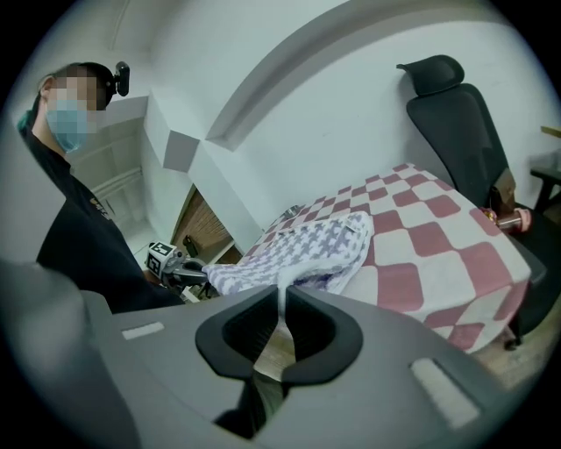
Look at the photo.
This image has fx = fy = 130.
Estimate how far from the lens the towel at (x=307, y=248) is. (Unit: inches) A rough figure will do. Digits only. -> 13
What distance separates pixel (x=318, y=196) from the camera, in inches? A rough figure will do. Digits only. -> 30
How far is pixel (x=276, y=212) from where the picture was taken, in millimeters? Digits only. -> 956
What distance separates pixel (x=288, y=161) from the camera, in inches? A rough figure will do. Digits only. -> 28
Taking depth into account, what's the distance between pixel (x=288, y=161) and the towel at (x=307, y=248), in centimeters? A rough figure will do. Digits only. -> 56
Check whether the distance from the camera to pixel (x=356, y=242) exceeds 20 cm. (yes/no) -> Yes.
